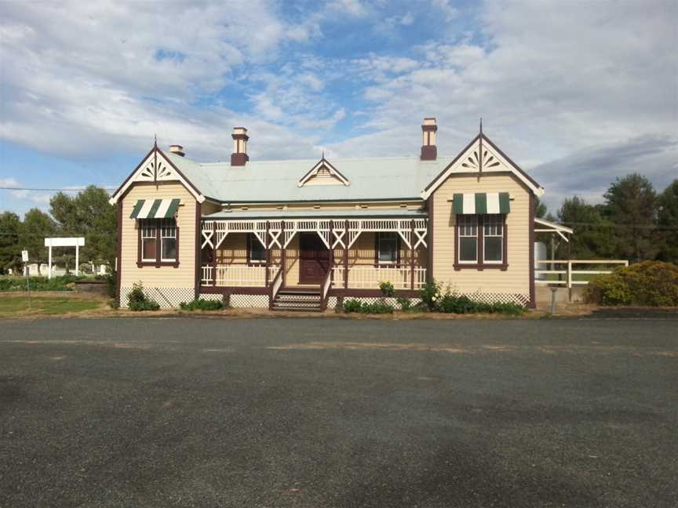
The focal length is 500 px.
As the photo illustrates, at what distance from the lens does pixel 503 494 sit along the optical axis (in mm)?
4125

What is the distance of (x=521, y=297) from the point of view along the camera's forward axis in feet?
59.9

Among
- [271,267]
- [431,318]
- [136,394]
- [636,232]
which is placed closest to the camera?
[136,394]

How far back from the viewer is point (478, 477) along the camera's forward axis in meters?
4.43

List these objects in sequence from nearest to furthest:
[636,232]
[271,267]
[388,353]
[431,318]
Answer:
1. [388,353]
2. [431,318]
3. [271,267]
4. [636,232]

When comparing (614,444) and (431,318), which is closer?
(614,444)

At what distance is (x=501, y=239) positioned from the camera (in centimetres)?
1848

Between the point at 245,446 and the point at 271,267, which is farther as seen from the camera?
the point at 271,267

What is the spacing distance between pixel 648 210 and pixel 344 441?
67.7 m

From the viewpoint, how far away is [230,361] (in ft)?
31.3

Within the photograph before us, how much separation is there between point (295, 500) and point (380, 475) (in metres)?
0.85

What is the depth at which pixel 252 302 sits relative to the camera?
20500mm

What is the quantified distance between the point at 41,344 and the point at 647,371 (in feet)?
41.2

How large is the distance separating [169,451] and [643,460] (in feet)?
15.1

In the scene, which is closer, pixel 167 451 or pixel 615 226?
pixel 167 451

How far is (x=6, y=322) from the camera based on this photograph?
57.0 ft

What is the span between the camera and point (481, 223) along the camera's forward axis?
61.0 feet

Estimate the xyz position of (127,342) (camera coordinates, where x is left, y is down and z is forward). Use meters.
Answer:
(5.06, 2.11, 12.05)

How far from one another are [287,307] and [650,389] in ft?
45.2

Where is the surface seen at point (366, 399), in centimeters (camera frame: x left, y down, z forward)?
(-38, 199, 688)

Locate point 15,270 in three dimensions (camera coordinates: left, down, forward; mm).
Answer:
(39371, 1957, 61312)

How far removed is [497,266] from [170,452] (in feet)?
50.3

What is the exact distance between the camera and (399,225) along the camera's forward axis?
19234 mm
